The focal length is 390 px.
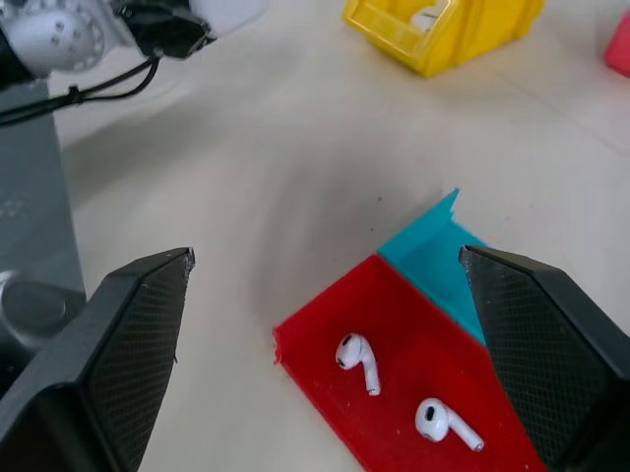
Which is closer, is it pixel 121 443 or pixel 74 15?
pixel 121 443

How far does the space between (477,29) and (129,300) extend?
16.29 inches

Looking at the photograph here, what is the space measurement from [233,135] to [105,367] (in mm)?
313

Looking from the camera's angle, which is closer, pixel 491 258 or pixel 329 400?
pixel 491 258

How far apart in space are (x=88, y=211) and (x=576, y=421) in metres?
0.33

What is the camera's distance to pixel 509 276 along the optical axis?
0.08 m

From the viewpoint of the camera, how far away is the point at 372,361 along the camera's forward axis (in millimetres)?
206

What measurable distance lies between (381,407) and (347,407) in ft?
0.06

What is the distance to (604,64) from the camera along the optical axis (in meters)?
0.39

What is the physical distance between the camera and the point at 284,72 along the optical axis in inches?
15.92

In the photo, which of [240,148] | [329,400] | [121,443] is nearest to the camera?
[121,443]

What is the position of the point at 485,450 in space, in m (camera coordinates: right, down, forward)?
(0.085, 0.104, 0.185)

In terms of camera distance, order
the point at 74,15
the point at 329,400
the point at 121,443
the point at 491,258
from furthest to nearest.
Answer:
the point at 74,15 > the point at 329,400 > the point at 491,258 > the point at 121,443

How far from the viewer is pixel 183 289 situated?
0.314 ft

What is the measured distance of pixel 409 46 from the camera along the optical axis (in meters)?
0.36

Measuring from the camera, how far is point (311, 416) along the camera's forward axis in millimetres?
204

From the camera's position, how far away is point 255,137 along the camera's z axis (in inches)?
13.61

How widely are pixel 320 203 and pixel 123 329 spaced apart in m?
0.24

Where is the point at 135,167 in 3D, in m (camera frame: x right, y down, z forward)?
(-0.150, -0.058, 0.333)

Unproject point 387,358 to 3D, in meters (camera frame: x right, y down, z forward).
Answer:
(0.043, 0.068, 0.213)

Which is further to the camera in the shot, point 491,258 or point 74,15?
point 74,15

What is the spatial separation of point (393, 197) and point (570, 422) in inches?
9.52

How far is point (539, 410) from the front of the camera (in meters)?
0.07
